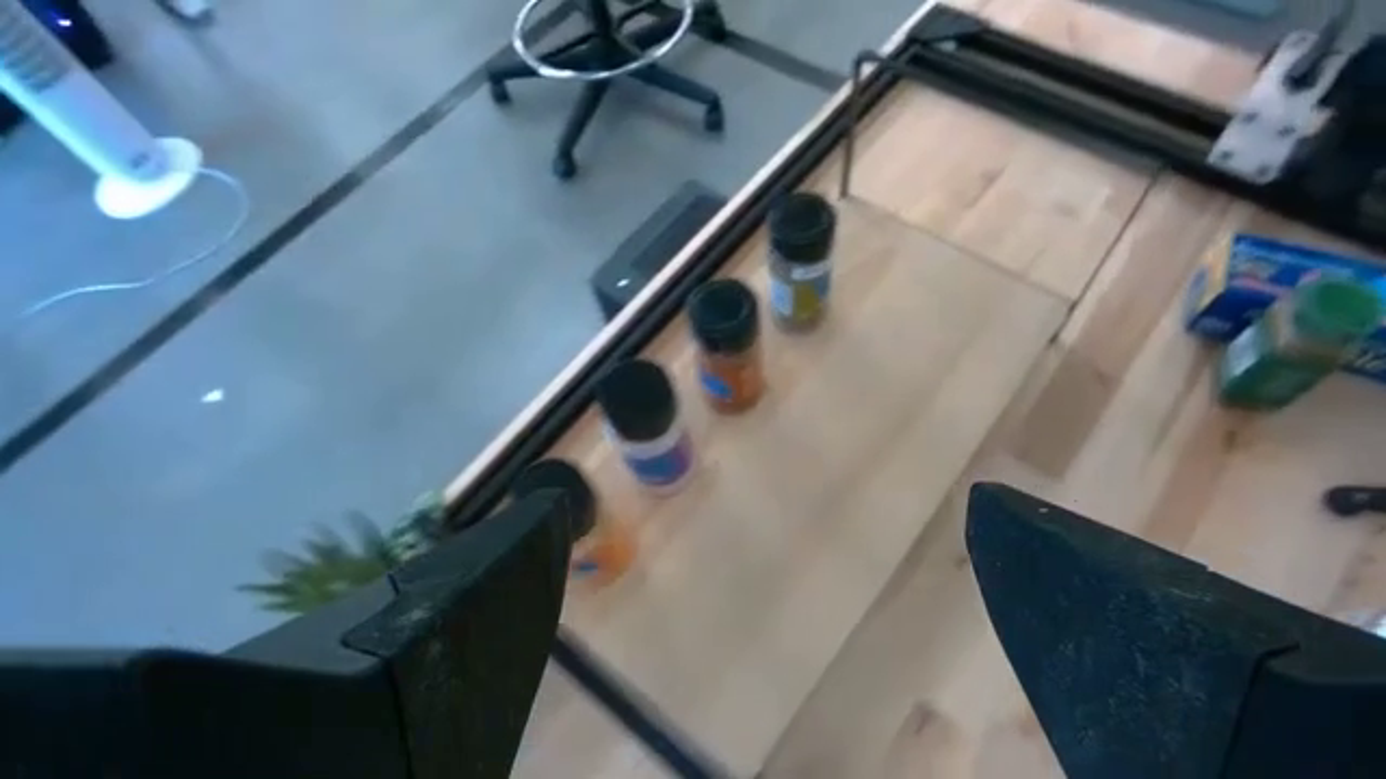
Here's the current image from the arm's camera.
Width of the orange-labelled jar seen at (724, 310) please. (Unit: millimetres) 36
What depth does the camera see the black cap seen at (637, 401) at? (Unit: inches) 15.2
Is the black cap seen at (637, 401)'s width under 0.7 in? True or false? False.
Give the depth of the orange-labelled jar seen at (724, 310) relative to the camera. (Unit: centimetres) 41.6
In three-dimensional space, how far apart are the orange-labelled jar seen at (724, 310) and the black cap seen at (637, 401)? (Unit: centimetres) 7.8
